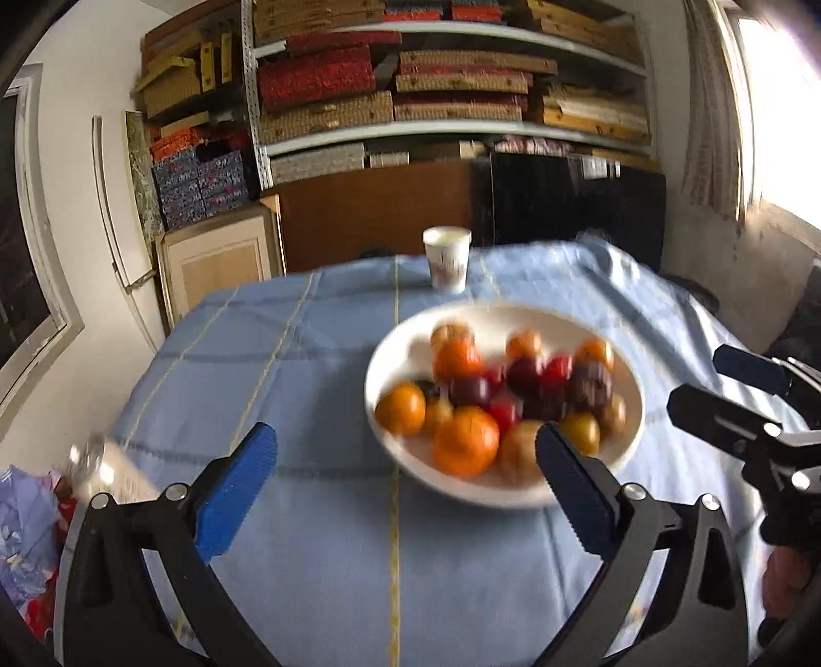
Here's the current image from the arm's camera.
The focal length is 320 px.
- Suppose the image is rotated 180 degrees. Which of the paper cup or the fruit located at (466, 443) would end up nearer the bottom edge?
- the paper cup
- When a scanner sweeps this picture from top to bottom, does it reach the paper cup later than the fruit located at (466, 443)?
- no
- If the paper cup were moved to exactly where the fruit located at (466, 443) is, would it look bigger in the photo?
- yes
